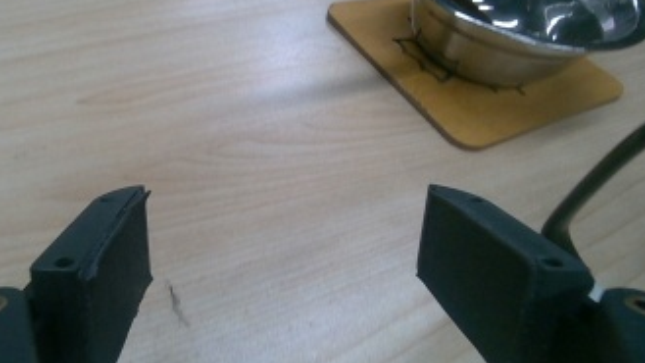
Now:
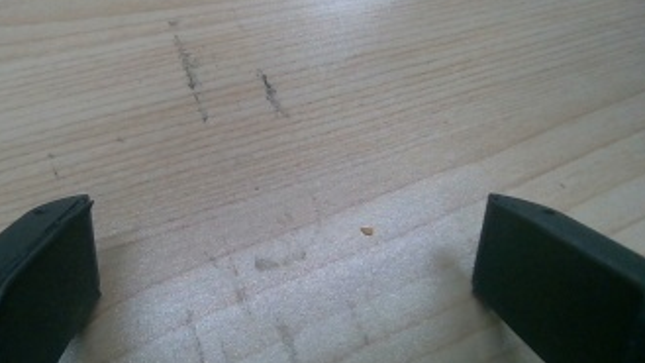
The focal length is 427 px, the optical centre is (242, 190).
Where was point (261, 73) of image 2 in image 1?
[169, 284]
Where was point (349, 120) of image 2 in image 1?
[237, 326]
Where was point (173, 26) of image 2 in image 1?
hidden
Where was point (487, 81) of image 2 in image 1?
[343, 284]
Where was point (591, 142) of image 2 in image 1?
[416, 336]
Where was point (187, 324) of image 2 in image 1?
out of view
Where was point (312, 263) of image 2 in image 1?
out of view
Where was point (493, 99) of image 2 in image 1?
[347, 300]
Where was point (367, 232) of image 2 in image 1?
out of view
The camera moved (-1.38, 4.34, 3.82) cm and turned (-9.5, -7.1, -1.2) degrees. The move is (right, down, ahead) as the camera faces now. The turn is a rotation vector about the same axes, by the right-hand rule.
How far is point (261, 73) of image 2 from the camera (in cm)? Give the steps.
In image 1: (169, 284)
Lens distortion: small
Corrected for the turn = (169, 284) rotated by (9.5, 7.1, 1.2) degrees = (223, 210)
Disparity in y = 210 − 73 = 137 px
Pixels from centre = 210 − 190 = 20 px
Depth = (focal length × move down − pixels from centre × move ahead) / disparity = (427 × 4.34 − 20 × 3.82) / 137 = (1853.18 − 76.4) / 137 = 1776.78 / 137 = 13.0 cm
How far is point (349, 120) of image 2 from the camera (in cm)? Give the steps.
In image 1: (237, 326)
Lens distortion: small
Corrected for the turn = (237, 326) rotated by (9.5, 7.1, 1.2) degrees = (287, 252)
Disparity in y = 252 − 120 = 132 px
Pixels from centre = 252 − 190 = 62 px
Depth = (focal length × move down − pixels from centre × move ahead) / disparity = (427 × 4.34 − 62 × 3.82) / 132 = (1853.18 − 236.84) / 132 = 1616.34 / 132 = 12.2 cm
